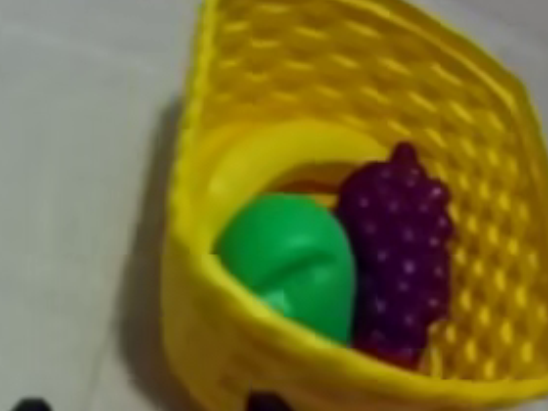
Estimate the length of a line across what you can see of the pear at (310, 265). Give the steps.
Physical size ≈ 6.2 cm
Edge pixels: (235, 215), (355, 296)
Size in the image = √((355 − 235)² + (296 − 215)²) = 145 px
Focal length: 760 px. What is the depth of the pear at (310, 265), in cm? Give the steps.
Depth = focal length × physical size ÷ size in the image = 760 × 6.2 ÷ 145 = 32.5 cm
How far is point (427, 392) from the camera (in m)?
0.23
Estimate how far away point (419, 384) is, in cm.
23.3
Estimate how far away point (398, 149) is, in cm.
38.4
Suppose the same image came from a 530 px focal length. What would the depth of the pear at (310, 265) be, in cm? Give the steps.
Depth = focal length × physical size ÷ size in the image = 530 × 6.2 ÷ 145 = 22.7 cm
